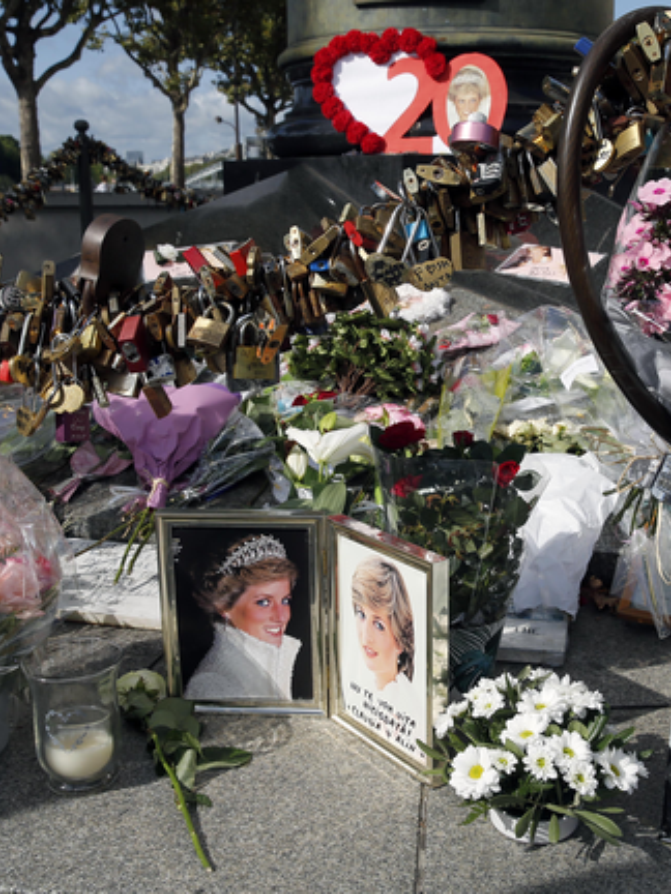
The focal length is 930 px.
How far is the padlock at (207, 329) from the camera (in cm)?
217.4
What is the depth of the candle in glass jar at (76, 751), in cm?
209.4
